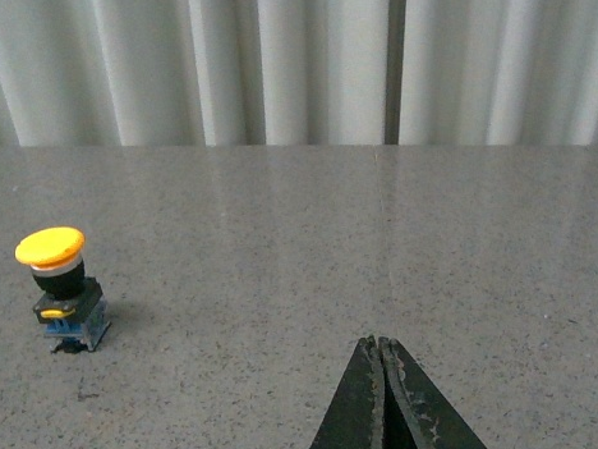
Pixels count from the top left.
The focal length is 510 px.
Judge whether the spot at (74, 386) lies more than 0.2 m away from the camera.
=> yes
